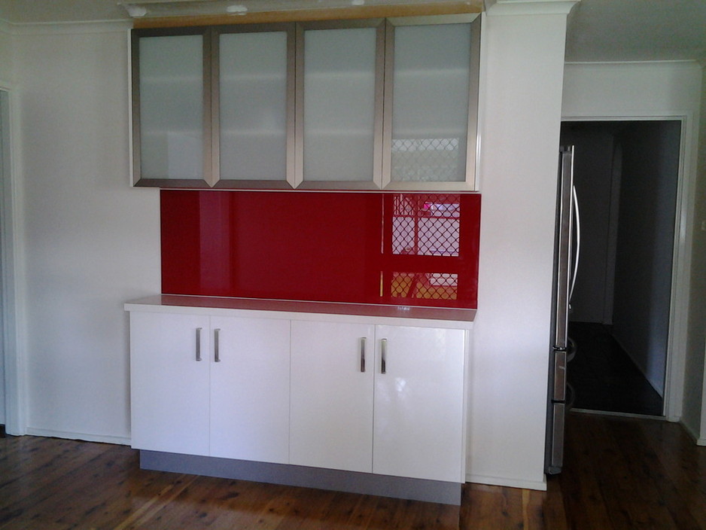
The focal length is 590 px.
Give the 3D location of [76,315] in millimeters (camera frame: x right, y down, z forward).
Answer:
(-1663, 301, 3549)

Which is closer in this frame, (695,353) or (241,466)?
(241,466)

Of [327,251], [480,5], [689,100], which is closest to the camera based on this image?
[480,5]

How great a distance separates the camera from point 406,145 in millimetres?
2857

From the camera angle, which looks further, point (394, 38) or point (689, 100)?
point (689, 100)

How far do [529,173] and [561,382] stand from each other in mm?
1128

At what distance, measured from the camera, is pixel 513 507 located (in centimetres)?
287

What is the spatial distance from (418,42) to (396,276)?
1.19 metres

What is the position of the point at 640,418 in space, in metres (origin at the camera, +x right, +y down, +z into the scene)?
(2.03, 1.08, 4.17)

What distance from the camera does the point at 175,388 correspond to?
10.2ft

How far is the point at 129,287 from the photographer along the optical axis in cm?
348

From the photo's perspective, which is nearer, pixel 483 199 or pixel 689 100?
pixel 483 199

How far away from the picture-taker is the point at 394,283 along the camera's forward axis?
126 inches

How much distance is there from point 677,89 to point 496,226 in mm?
1908

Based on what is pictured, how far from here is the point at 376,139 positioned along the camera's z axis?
2854 mm

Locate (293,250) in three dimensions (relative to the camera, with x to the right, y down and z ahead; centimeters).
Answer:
(-34, -8, 334)

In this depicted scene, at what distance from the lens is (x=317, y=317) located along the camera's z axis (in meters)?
2.91

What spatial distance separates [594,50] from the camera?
3.63 m

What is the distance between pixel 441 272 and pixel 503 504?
3.92ft

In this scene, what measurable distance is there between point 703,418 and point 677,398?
42 cm

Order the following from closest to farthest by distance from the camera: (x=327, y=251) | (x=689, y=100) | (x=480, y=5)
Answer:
1. (x=480, y=5)
2. (x=327, y=251)
3. (x=689, y=100)

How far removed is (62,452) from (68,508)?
0.74 meters

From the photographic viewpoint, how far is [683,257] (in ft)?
13.2
